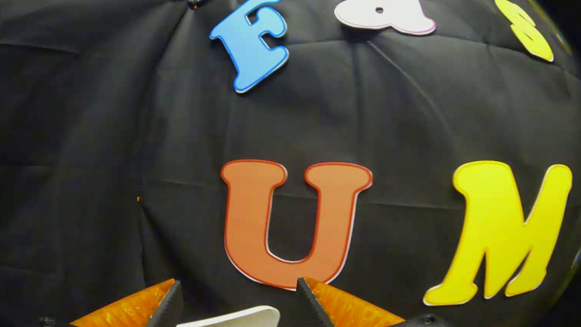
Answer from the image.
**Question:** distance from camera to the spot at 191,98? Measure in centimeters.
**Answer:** Estimated at 56.6 centimeters.

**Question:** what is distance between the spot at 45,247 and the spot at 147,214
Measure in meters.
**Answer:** 0.322 meters

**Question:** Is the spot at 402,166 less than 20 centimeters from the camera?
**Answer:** No

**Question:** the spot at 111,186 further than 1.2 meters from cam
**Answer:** No

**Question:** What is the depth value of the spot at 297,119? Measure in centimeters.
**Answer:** Close to 46.0 centimeters.

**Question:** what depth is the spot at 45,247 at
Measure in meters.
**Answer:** That's 0.340 meters.

